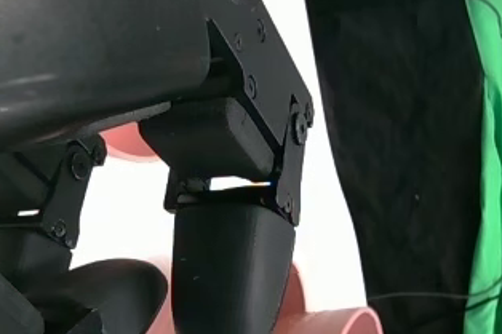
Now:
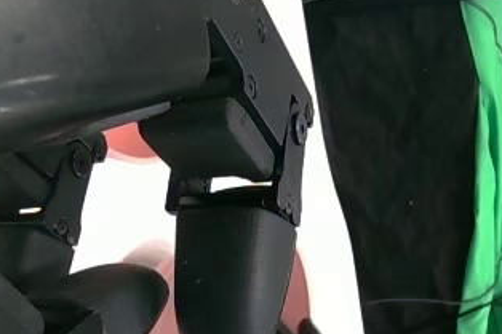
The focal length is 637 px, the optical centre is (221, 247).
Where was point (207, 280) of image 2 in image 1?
[204, 279]
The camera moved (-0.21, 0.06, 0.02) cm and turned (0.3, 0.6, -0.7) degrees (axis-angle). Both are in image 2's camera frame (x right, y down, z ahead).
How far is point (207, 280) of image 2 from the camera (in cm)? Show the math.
Same point in image 1: (204, 279)
Lens distortion: small
Corrected for the turn = (204, 279) rotated by (-0.3, -0.6, 0.7) degrees = (197, 282)
Shift in x = 197 − 207 = -10 px
Pixels from centre = 197 − 221 = -24 px
Depth = (focal length × move right − pixels from centre × move ahead) / shift = (637 × (-0.21) − (-24) × 0.02) / (-10) = (-133.77 − (-0.48)) / (-10) = -133.29 / (-10) = 13.3 cm
